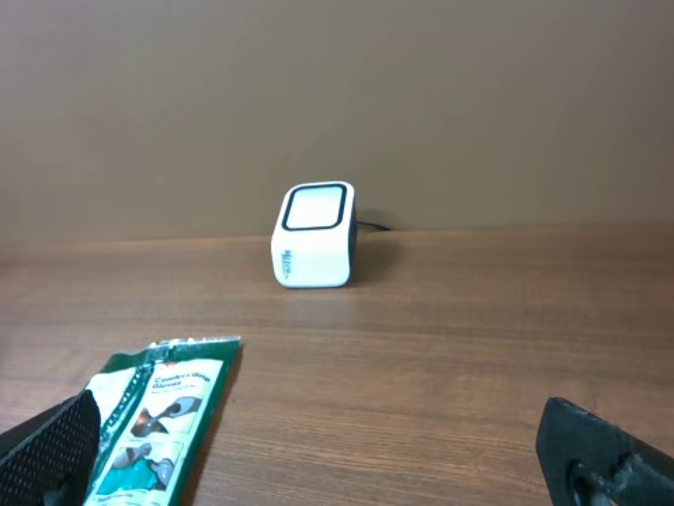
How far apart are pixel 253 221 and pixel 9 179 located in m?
0.447

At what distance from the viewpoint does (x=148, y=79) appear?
611mm

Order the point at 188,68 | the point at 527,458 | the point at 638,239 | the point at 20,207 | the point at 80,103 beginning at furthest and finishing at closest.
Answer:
the point at 20,207, the point at 80,103, the point at 188,68, the point at 638,239, the point at 527,458

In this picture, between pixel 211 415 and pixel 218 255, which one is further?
pixel 218 255

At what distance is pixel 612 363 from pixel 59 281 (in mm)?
673

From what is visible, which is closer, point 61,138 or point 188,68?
point 188,68

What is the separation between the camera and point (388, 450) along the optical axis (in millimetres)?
308

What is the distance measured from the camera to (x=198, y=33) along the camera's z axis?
568mm

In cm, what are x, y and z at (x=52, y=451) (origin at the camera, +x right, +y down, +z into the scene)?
(-5.0, 3.5, 7.7)

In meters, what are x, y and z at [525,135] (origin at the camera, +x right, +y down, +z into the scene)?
(0.222, -0.138, 0.543)

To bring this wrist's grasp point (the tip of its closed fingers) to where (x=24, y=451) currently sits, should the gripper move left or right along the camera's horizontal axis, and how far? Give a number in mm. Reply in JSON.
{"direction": "left", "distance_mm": 45}

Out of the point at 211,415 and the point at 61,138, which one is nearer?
the point at 211,415

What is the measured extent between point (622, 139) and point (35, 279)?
0.798m

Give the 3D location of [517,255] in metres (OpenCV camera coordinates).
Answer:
(0.205, 0.002, 0.526)

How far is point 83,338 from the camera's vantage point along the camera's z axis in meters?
0.489

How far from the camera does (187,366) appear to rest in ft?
1.286

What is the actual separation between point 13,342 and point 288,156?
1.314ft

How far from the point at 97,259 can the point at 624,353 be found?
2.255 ft

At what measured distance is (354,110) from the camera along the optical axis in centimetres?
57.2

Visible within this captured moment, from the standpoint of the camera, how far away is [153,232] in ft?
2.409

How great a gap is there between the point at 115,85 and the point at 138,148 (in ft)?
0.300

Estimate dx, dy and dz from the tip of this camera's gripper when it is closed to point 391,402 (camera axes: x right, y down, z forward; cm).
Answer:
(4.5, 7.9, 25.3)

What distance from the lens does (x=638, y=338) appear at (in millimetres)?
377

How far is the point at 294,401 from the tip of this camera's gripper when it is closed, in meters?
0.282

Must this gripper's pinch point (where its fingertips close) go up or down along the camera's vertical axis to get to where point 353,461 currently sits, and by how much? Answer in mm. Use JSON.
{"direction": "down", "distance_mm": 104}

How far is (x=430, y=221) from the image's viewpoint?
621 mm

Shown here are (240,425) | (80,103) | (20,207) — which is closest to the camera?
(240,425)
